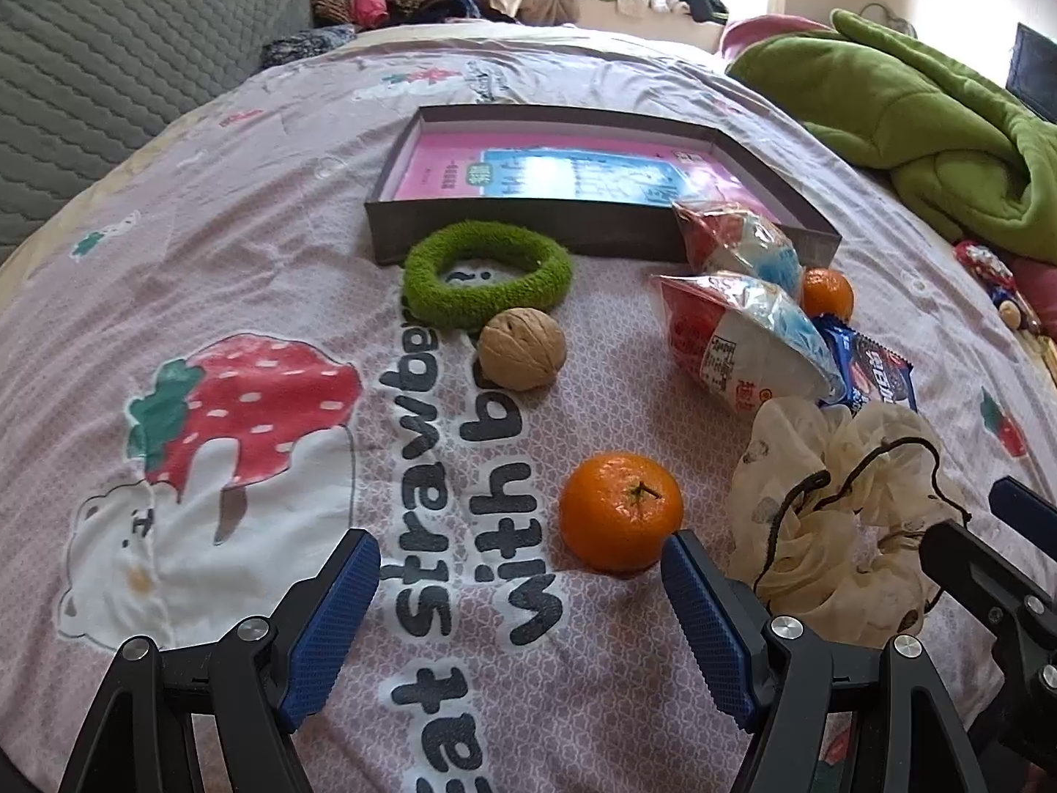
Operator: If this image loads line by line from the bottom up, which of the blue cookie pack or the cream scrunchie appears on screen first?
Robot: The cream scrunchie
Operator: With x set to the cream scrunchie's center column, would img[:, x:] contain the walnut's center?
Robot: No
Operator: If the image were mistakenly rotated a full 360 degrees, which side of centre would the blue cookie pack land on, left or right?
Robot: Right
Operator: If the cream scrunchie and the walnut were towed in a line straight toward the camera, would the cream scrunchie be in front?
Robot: Yes
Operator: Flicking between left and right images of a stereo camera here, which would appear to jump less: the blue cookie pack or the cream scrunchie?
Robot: The blue cookie pack
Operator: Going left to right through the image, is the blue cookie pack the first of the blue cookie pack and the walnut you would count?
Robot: No
